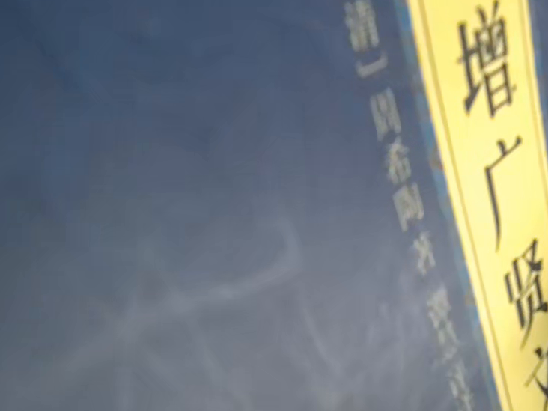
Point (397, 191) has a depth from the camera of 59 mm.
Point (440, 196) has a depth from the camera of 63 mm.
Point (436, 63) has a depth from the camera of 61 mm.
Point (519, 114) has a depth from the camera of 71 mm.
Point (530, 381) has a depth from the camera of 84 mm.
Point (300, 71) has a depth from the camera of 52 mm.
